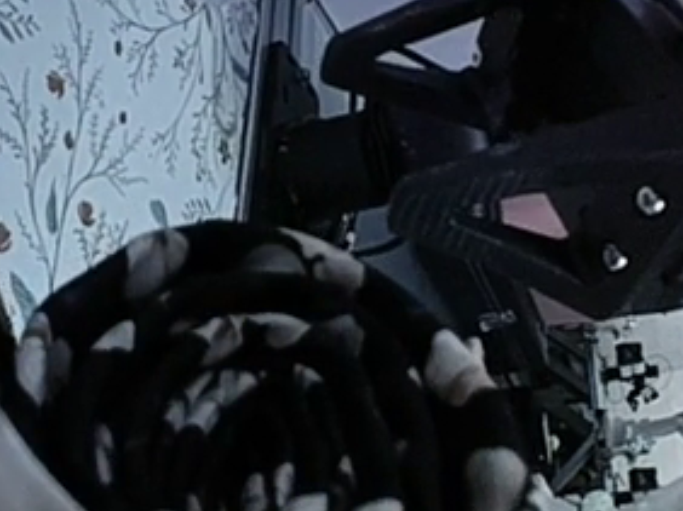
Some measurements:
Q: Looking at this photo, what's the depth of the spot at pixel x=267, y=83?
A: 21.2 in
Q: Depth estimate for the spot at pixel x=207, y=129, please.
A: 18.0 in
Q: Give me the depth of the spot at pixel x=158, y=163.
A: 15.7 in
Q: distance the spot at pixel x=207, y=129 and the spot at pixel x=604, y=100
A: 11.0 in
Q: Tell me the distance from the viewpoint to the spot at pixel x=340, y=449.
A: 3.0 in
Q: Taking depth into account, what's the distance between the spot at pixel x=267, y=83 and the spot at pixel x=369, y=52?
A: 13.1 in
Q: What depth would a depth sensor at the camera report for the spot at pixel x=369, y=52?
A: 8.6 in
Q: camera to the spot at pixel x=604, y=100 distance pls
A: 8.8 in
